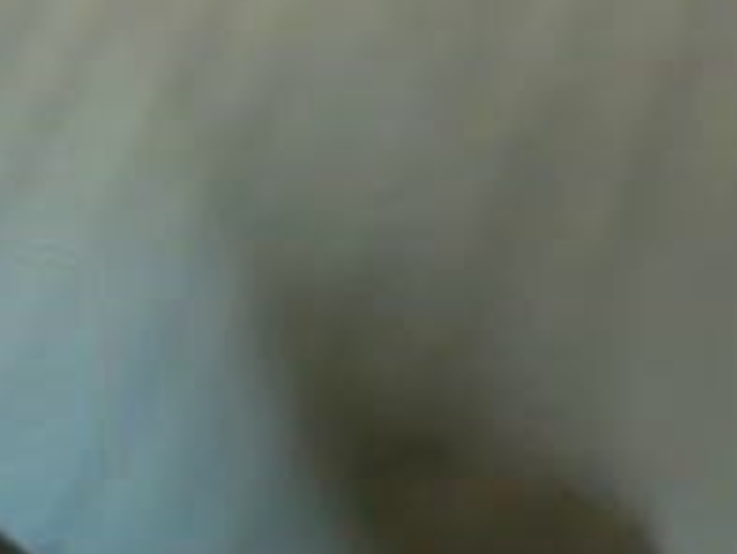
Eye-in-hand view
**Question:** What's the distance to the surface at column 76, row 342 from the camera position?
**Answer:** Roughly 10.2 centimeters.

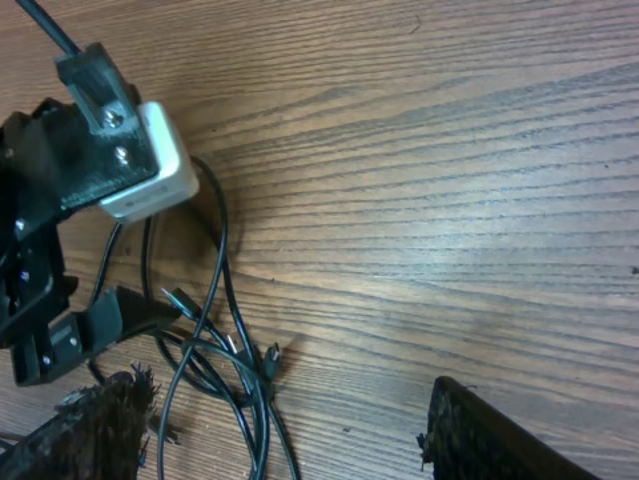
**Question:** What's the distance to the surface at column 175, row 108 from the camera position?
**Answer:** Roughly 32.0 centimeters.

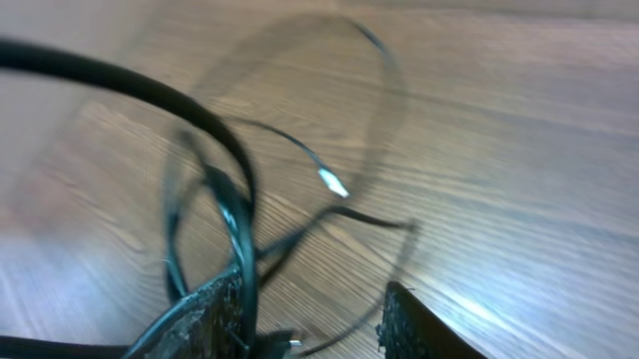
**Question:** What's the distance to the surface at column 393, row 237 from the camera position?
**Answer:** Roughly 36.2 centimeters.

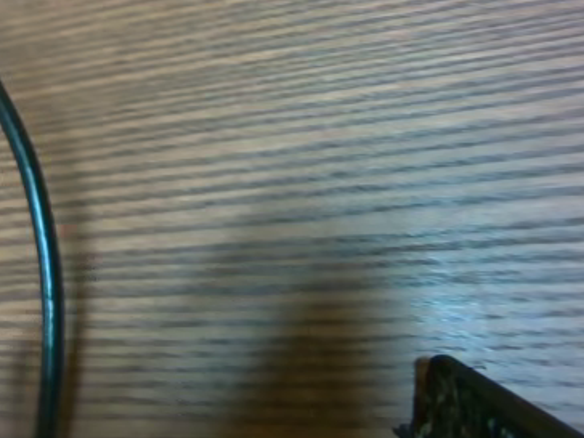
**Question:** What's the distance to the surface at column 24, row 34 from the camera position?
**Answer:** Roughly 13.3 centimeters.

